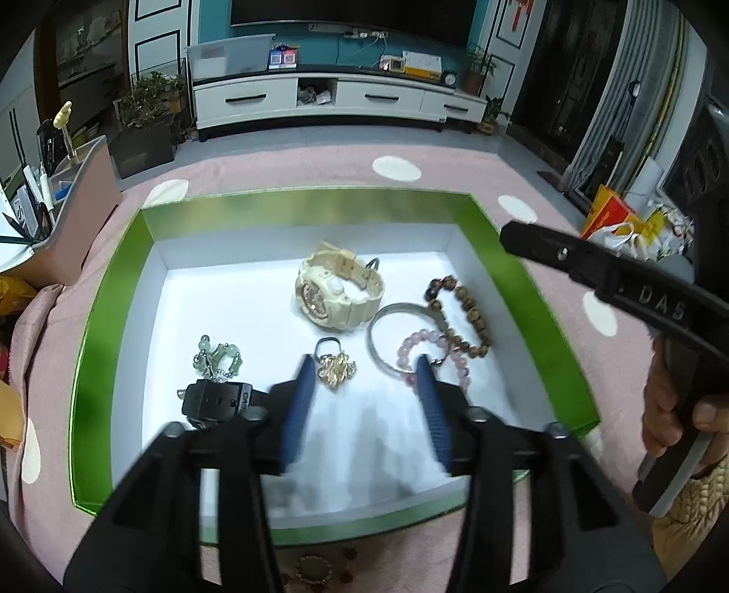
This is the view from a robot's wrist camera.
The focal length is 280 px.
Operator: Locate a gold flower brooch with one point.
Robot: (x=336, y=368)
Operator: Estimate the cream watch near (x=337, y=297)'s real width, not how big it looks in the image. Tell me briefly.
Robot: About 59 millimeters.
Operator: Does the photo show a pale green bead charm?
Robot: Yes.
